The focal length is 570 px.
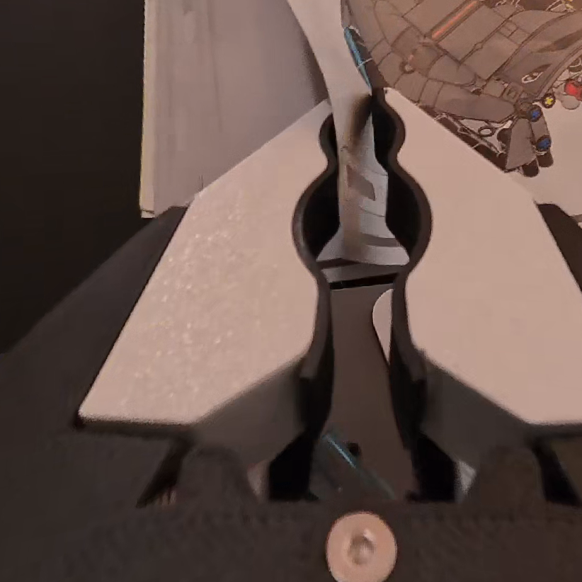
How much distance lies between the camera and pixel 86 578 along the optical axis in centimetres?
5.7

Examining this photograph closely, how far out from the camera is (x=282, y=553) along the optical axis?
0.056 meters

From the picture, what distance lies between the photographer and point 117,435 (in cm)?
7.1

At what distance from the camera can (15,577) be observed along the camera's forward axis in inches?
2.32

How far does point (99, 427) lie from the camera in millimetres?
72

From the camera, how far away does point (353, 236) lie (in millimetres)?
147
